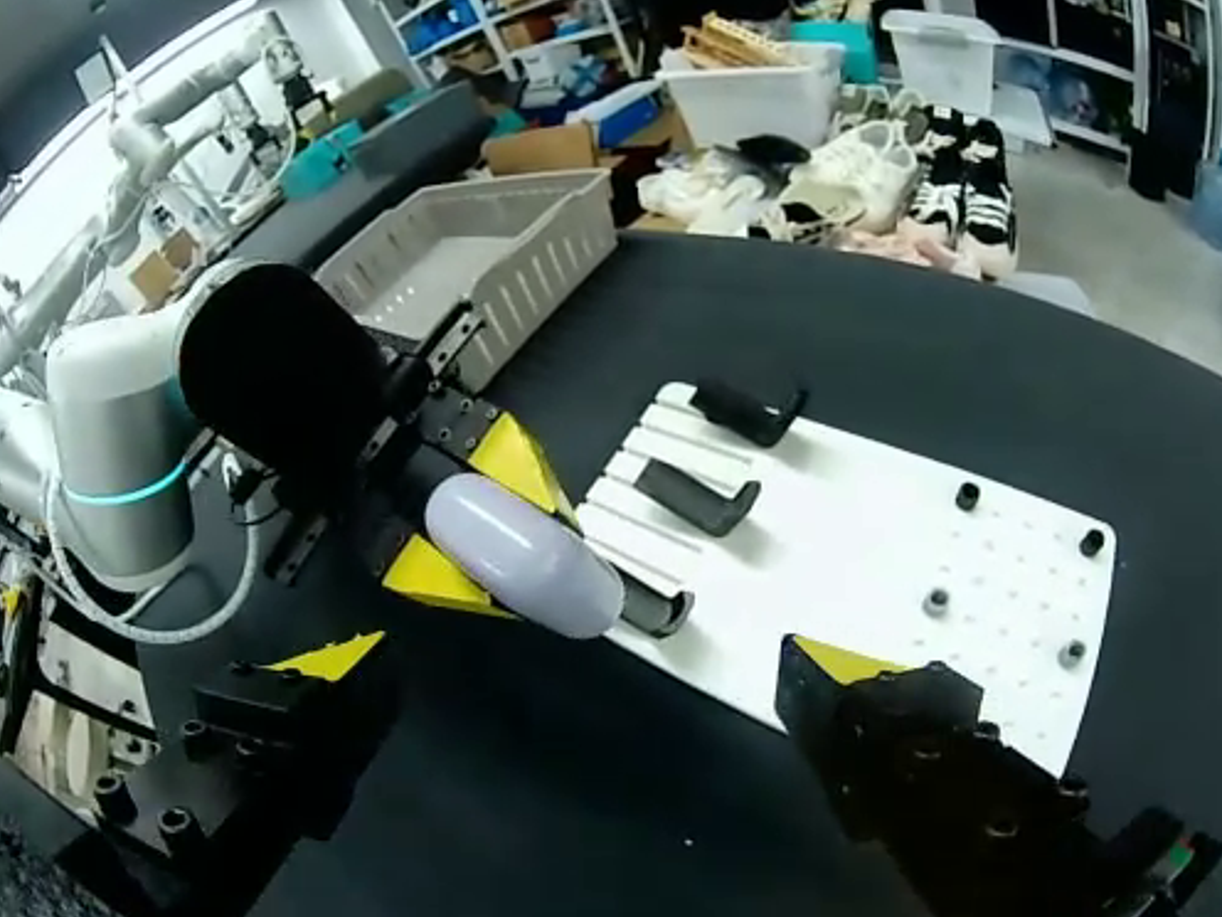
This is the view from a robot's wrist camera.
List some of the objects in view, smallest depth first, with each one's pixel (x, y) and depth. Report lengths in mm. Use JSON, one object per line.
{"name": "white pegboard", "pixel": [851, 541], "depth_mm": 231}
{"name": "gray plastic crate", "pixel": [513, 247], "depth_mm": 381}
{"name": "black and white sneaker", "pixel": [989, 228], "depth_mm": 568}
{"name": "black and white sneaker", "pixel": [934, 213], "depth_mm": 632}
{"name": "black and white sneaker", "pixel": [947, 131], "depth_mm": 742}
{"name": "white plastic bin", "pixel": [797, 102], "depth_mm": 861}
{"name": "cardboard box", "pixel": [558, 149], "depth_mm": 1385}
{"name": "cardboard box", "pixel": [523, 33], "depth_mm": 2898}
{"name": "cardboard box", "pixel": [474, 57], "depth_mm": 3425}

